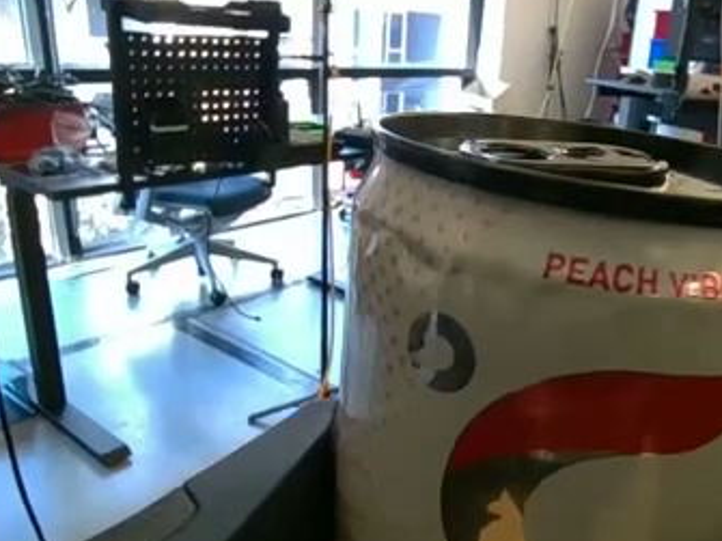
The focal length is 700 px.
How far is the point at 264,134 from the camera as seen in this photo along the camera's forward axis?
208.1 centimetres

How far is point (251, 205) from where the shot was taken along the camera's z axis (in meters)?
2.964

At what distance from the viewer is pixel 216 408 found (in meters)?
2.301

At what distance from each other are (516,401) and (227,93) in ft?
6.455

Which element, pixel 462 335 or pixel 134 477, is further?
pixel 134 477

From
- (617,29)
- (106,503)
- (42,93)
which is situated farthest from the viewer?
(617,29)

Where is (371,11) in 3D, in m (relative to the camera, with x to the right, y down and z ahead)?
(0.087, -1.673, 4.663)

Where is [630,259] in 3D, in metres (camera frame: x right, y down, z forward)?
(0.025, -0.001, 0.063)

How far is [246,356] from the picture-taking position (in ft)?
8.719

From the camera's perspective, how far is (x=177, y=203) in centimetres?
283.9

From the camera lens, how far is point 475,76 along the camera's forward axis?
5.538 meters

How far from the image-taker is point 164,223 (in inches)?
115.33

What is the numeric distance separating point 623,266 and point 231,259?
143.16 inches

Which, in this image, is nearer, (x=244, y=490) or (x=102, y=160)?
(x=244, y=490)

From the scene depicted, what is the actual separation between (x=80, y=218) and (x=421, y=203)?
3407 mm

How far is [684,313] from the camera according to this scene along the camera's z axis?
6.2 cm

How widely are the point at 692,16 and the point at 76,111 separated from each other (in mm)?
2349

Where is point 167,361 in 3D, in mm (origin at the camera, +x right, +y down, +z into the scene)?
(-686, 330, 2617)

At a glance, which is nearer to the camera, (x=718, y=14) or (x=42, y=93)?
(x=42, y=93)

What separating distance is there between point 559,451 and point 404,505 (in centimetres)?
2.0

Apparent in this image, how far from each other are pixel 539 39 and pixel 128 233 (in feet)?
11.968

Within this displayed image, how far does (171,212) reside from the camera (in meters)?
2.896

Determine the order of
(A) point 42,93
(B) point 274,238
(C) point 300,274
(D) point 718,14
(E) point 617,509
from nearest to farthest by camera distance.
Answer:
(E) point 617,509, (A) point 42,93, (D) point 718,14, (C) point 300,274, (B) point 274,238
